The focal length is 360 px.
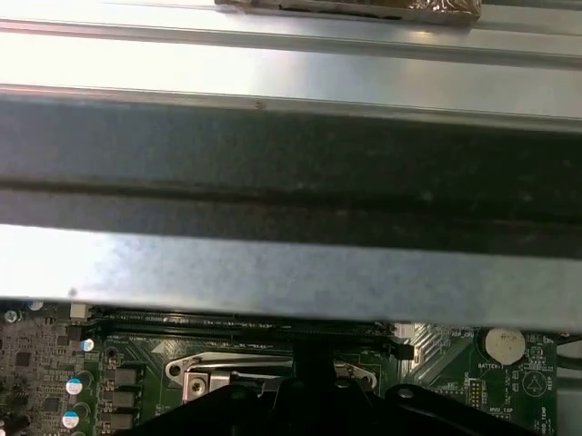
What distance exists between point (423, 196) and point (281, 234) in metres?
0.013

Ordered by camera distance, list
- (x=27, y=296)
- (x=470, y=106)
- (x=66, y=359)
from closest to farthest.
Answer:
(x=27, y=296)
(x=66, y=359)
(x=470, y=106)

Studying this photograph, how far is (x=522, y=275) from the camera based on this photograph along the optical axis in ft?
0.109

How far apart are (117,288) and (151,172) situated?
11 mm

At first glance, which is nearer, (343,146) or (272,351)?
(343,146)

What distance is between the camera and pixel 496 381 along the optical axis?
0.584 ft

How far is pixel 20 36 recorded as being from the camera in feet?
0.700

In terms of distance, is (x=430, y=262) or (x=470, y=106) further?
(x=470, y=106)

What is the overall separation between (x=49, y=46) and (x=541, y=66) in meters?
0.300

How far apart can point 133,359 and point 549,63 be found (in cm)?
29.3

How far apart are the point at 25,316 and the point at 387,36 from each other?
0.828 ft

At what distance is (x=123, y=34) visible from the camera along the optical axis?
0.216m

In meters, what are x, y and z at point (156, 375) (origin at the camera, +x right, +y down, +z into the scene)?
(-0.064, 0.075, 0.175)

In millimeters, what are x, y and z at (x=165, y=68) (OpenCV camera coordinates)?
(-74, -92, 215)

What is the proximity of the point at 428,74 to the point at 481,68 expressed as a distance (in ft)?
0.109

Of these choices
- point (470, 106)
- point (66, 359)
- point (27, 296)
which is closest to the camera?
point (27, 296)

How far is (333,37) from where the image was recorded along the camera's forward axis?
218mm

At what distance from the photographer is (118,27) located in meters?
0.215

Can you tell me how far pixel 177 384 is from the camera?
0.573ft

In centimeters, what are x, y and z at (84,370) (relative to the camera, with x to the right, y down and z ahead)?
(-10.0, 7.3, 17.5)

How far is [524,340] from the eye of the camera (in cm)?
17.5

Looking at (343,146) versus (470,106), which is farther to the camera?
(470,106)

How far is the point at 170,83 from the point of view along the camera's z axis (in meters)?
0.215
